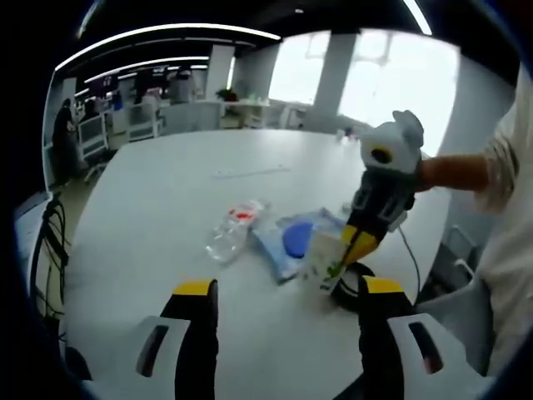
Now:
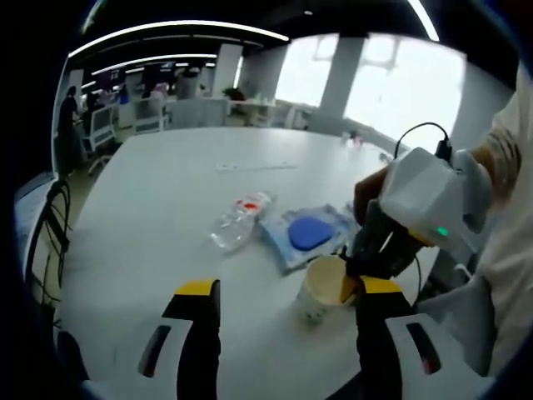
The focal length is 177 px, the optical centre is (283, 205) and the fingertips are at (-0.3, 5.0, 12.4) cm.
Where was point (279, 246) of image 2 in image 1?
[273, 256]
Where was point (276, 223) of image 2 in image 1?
[269, 231]
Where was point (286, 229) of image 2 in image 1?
[280, 237]
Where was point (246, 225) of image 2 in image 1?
[239, 235]
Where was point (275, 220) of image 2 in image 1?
[269, 228]
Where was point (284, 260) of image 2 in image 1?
[278, 269]
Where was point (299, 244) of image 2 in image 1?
[294, 252]
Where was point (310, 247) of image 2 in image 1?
[304, 254]
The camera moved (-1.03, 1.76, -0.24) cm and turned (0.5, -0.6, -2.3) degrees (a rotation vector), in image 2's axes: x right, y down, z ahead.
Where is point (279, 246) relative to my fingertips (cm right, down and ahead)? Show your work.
Same point in image 1: (273, 256)
Lens distortion: too large to triangulate
Estimated depth ≈ 29.8 cm
Right of the camera ≈ -0.5 cm
Down from the camera ≈ 7.1 cm
Offset = (right, down, depth) − fingertips = (-0.5, 7.1, 29.8) − (-0.3, 5.0, 12.4) = (-0.2, 2.1, 17.4) cm
Would closing now pinch that exact spot? no
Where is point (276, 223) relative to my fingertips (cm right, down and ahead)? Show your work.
Same point in image 1: (269, 231)
Lens distortion: small
Without the rotation = (269, 231) rotated by (-0.5, 0.6, 2.3) degrees = (270, 232)
Parallax in y = 232 − 223 = 9 px, too small to triangulate
Estimated depth ≈ 35.4 cm
Right of the camera = (x − centre x) × depth / focal length = (276 − 283) × 35.4 / 177 = -1.4 cm
Down from the camera = (y − centre y) × depth / focal length = (223 − 205) × 35.4 / 177 = 3.6 cm
Offset = (right, down, depth) − fingertips = (-1.4, 3.6, 35.4) − (-0.3, 5.0, 12.4) = (-1.1, -1.4, 23.0) cm
Would closing now pinch that exact spot? no
